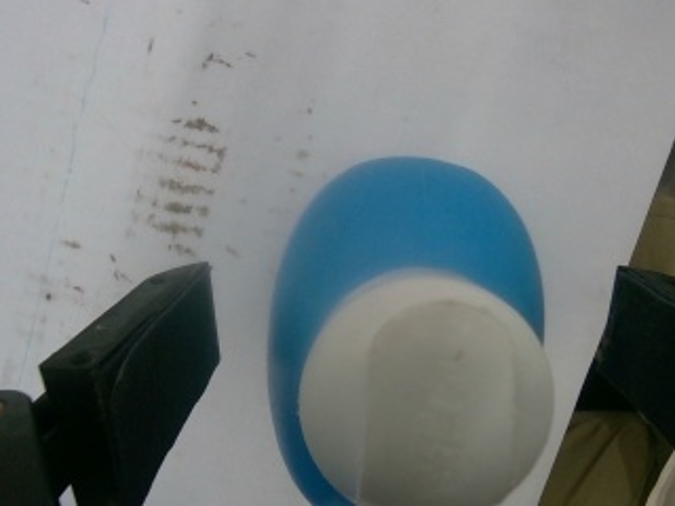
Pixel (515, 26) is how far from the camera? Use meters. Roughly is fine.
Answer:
0.23 meters.
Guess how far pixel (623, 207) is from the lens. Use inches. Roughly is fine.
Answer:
9 inches.
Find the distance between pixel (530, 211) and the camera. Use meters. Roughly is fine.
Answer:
0.24 meters.
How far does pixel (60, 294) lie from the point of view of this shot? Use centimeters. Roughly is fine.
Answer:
26 centimeters.
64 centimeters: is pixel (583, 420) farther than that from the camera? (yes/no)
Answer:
No.
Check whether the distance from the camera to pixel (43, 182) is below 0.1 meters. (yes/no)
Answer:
No.
